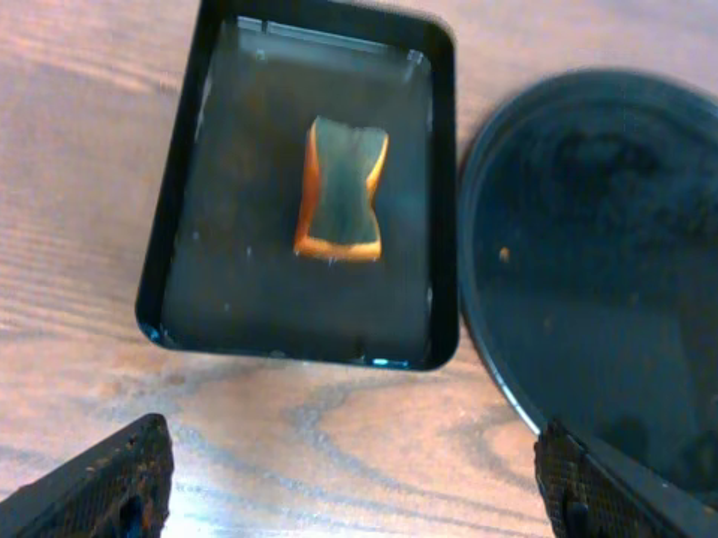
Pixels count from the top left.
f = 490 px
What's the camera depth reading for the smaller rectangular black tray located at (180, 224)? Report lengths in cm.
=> 31.5 cm
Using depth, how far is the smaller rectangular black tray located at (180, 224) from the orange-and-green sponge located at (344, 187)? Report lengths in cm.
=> 11.0 cm
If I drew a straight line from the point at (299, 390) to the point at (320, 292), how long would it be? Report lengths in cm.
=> 6.5 cm
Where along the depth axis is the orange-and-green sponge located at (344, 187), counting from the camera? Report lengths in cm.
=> 31.5 cm
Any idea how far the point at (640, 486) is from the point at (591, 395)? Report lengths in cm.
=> 30.5 cm
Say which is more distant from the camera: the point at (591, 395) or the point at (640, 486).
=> the point at (591, 395)
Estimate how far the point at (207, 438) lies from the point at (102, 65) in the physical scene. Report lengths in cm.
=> 27.0 cm
